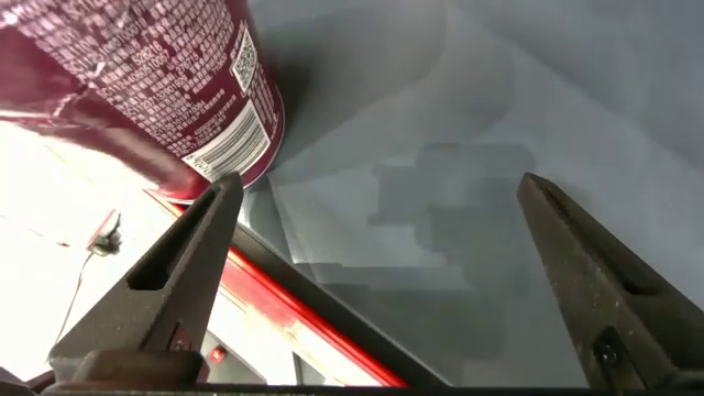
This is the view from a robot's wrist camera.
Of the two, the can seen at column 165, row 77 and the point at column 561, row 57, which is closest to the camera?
can seen at column 165, row 77
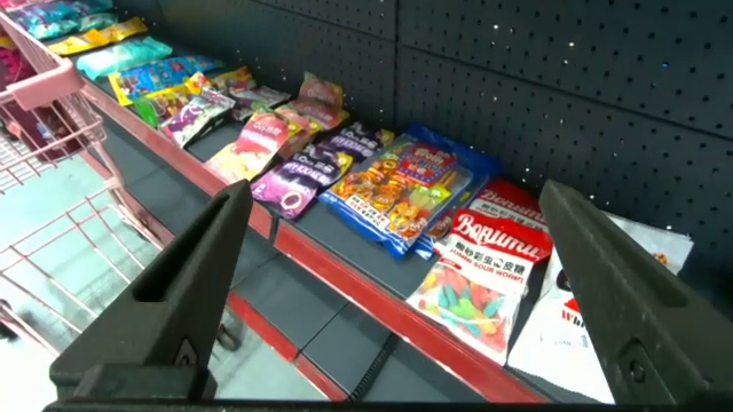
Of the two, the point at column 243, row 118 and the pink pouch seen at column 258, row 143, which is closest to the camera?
pink pouch seen at column 258, row 143
